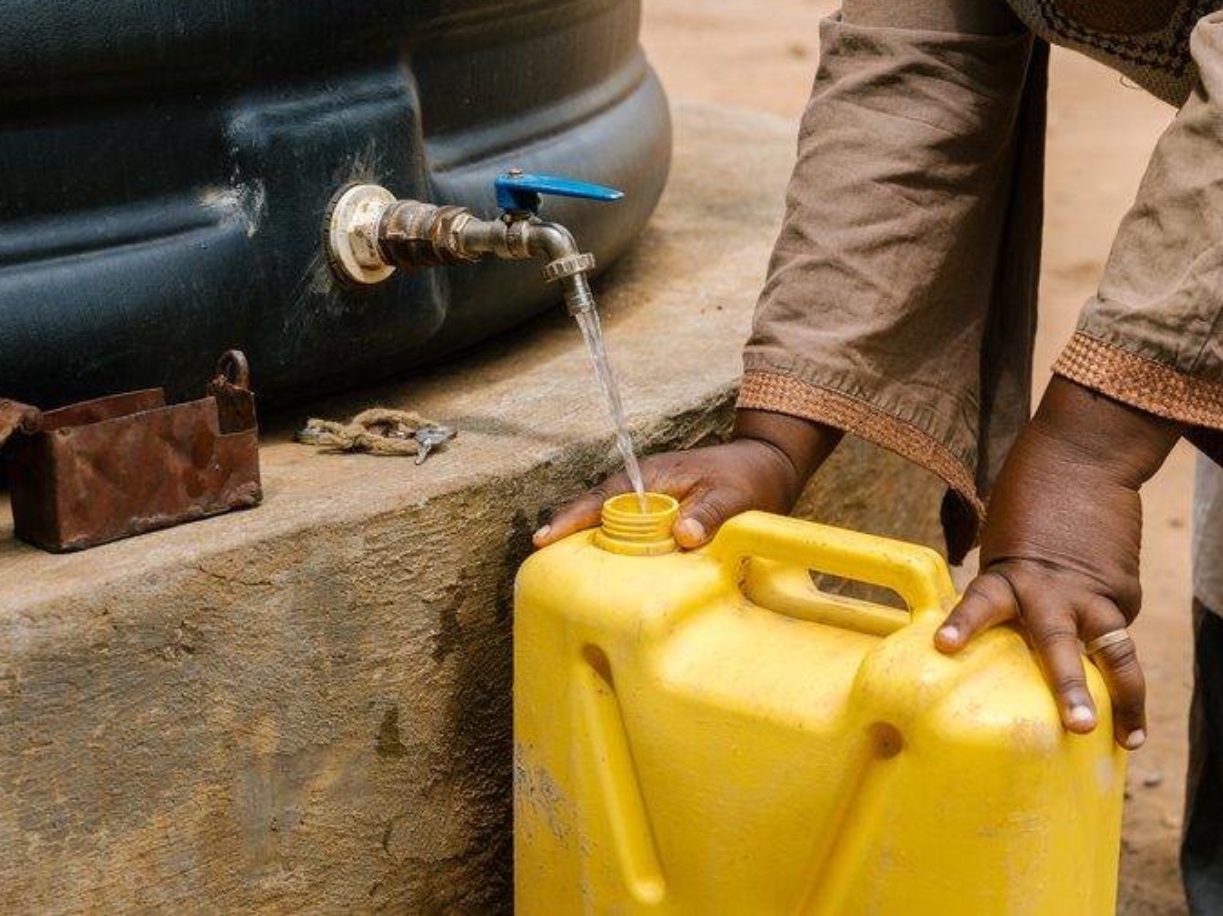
Depth of the yellow jerrycan located at column 787, row 735 from the viewer? 1.34 m.
Does pixel column 315, row 771 fall at a range of less than 0.77 m from the camera? no
depth from camera for pixel column 442, row 760 Looks like 1.51 m.
Could you check if pixel column 198, row 349 is closer to the camera than 1 m? no
If I'm looking through this camera, how far away is pixel column 119, row 37? Somewhere near 1.43 m.
